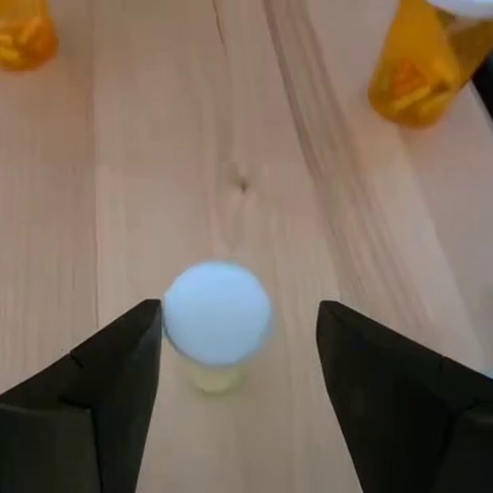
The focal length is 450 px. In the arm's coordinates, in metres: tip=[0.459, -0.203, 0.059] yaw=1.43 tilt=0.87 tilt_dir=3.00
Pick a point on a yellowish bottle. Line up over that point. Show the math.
Yellowish bottle: pixel (445, 32)
Spot straight below the gripper: (239, 328)
Error right in the image ≈ 0.084 m
Error up in the image ≈ 0.116 m
Image right, in the arm's axes = (cos(yaw), sin(yaw)) = (cos(1.43), sin(1.43)) = (0.140, 0.990)
Image up, in the arm's axes = (-sin(yaw), cos(yaw)) = (-0.990, 0.140)
Move = error right · image right + error up · image up = 0.084 · (0.140, 0.990) + 0.116 · (-0.990, 0.140) = (-0.103, 0.099) m
New position = tip + move = (0.459, -0.203) + (-0.103, 0.099) = (0.356, -0.104) m
Length of the move = √((-0.103)² + 0.099²) = 0.143 m
Lined up already (within 0.02 m)? 0.143 ≥ 0.02, so no
